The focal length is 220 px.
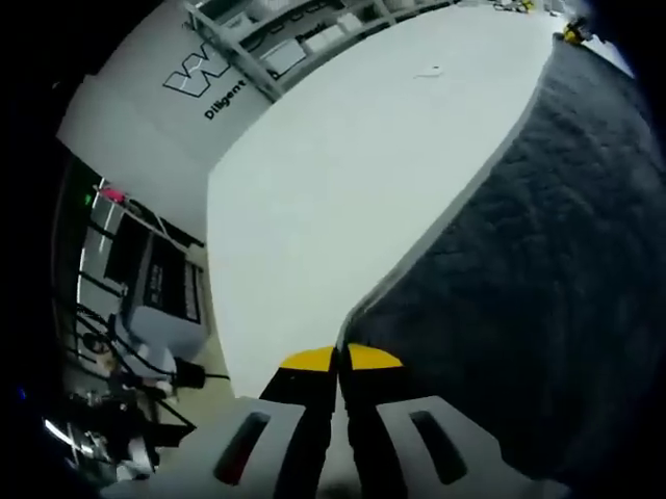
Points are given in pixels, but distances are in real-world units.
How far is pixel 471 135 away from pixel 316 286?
0.662ft

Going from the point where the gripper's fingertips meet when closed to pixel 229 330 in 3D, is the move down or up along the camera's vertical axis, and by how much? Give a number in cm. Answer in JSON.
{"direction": "down", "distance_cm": 4.6}

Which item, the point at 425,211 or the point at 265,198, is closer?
the point at 425,211

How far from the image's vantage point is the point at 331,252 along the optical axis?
19.2cm

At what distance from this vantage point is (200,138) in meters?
1.908

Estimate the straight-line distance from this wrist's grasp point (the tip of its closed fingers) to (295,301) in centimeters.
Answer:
7.5

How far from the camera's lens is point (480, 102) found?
169 millimetres

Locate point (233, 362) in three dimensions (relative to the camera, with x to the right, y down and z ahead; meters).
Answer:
(-0.113, 0.125, 0.200)

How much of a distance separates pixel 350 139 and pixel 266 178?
15.8 centimetres

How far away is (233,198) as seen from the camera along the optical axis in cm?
39.7

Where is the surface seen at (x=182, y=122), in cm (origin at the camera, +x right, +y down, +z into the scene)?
(-170.2, -139.6, 169.1)

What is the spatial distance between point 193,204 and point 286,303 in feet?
8.821

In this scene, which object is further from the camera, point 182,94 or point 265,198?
point 182,94

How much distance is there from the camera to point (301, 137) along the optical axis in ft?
1.130

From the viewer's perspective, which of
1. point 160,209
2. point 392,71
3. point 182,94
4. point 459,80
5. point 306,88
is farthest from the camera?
point 160,209

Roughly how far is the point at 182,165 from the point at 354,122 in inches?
100.35

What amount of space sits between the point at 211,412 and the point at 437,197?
2090 millimetres

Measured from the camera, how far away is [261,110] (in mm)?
2096

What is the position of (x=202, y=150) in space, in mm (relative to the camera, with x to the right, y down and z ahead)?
(-1522, -1114, 1984)

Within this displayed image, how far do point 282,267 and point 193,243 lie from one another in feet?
8.687

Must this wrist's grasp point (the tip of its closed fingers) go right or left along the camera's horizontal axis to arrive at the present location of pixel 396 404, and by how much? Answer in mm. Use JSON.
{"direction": "right", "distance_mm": 23}

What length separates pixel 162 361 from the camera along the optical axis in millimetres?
1303

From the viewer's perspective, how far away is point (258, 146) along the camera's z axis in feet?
1.533

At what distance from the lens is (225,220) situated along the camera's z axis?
1.206 ft

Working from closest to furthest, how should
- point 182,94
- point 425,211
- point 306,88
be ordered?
point 425,211, point 306,88, point 182,94

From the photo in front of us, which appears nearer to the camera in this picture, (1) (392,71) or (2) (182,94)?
(1) (392,71)

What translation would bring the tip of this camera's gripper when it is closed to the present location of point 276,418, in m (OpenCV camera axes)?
(-0.018, 0.006, -0.069)
